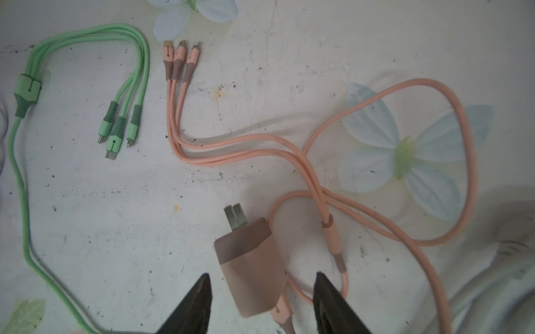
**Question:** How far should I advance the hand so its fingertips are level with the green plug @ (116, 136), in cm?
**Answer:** 11.0

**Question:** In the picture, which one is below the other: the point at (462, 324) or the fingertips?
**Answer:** the point at (462, 324)

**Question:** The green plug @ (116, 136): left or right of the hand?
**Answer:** left

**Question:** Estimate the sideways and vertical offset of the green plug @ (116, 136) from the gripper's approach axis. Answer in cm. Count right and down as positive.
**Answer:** -14.0, -3.9

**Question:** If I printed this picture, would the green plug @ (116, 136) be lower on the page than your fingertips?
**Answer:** no

